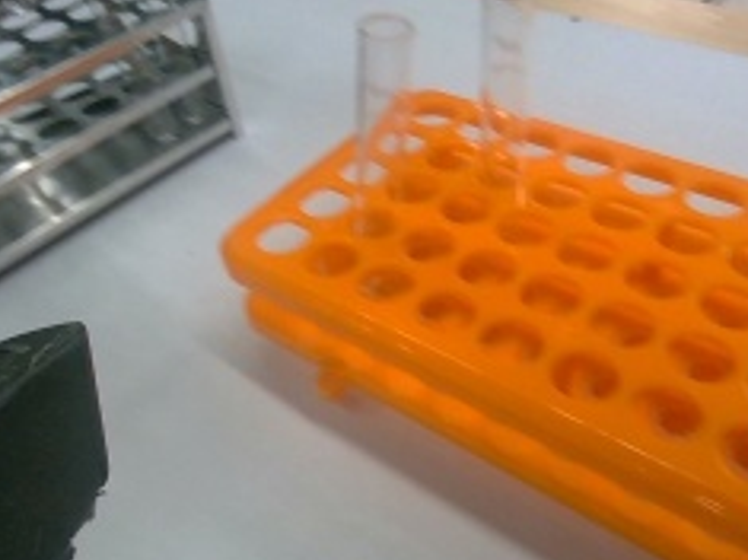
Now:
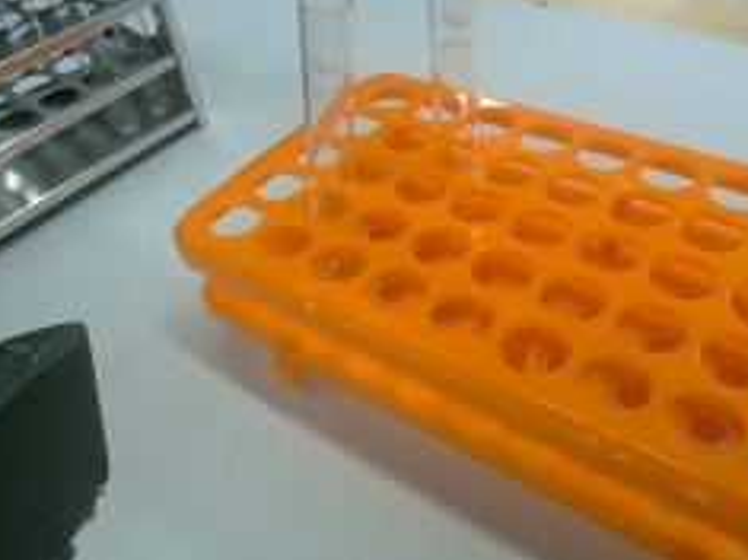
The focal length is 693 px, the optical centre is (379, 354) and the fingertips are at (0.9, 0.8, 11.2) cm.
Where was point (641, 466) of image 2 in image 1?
[663, 481]
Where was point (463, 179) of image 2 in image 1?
[508, 201]
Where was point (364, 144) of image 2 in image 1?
[410, 162]
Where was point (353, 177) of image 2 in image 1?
[399, 196]
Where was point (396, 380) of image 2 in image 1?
[438, 398]
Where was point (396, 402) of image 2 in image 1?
[438, 420]
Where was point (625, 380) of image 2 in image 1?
[675, 409]
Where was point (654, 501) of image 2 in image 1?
[694, 525]
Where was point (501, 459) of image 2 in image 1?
[544, 481]
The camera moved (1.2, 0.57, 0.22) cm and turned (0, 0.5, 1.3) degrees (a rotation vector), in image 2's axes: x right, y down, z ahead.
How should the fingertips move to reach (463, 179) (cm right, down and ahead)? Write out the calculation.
In image 1: (508, 201)
Lens distortion: small
Corrected for the turn = (508, 201) rotated by (0, -0.5, -1.3) degrees = (498, 198)
Shift in x = 498 - 463 = 35 px
Pixels from centre = 498 - 379 = 119 px
Depth = (focal length * move right - pixels from centre * move ahead) / shift = (693 * 1.2 - 119 * 0.22) / 35 = (831.6 - 26.18) / 35 = 805.42 / 35 = 23.0 cm
Right of the camera = (x - centre x) * depth / focal length = (463 - 379) * 23.0 / 693 = 2.8 cm
Down from the camera = (y - centre y) * depth / focal length = (179 - 354) * 23.0 / 693 = -5.8 cm
From the fingertips = (right, down, depth) - fingertips = (2.8, -5.8, 23.0) - (0.9, 0.8, 11.2) = (1.9, -6.6, 11.8) cm
Between the fingers? no
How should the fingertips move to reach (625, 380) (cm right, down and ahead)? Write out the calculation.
In image 1: (675, 409)
Lens distortion: small
Corrected for the turn = (675, 409) rotated by (0, -0.5, -1.3) degrees = (669, 402)
Shift in x = 669 - 625 = 44 px
Pixels from centre = 669 - 379 = 290 px
Depth = (focal length * move right - pixels from centre * move ahead) / shift = (693 * 1.2 - 290 * 0.22) / 44 = (831.6 - 63.8) / 44 = 767.8 / 44 = 17.4 cm
Right of the camera = (x - centre x) * depth / focal length = (625 - 379) * 17.4 / 693 = 6.2 cm
Down from the camera = (y - centre y) * depth / focal length = (380 - 354) * 17.4 / 693 = 0.7 cm
From the fingertips = (right, down, depth) - fingertips = (6.2, 0.7, 17.4) - (0.9, 0.8, 11.2) = (5.3, -0.1, 6.2) cm
Between the fingers? no
